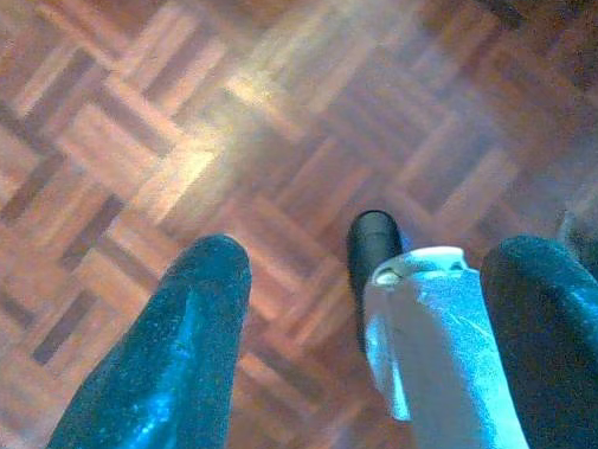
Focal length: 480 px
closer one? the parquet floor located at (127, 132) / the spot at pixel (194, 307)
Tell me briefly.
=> The spot at pixel (194, 307).
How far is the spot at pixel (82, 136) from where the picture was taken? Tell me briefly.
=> Close to 0.65 m.
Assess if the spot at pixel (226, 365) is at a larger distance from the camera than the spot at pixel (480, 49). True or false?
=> False
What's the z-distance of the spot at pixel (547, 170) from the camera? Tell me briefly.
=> Depth: 0.61 m.
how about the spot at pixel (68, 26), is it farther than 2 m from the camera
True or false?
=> False
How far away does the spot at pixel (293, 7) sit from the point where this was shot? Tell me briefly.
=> I'd estimate 0.62 m.
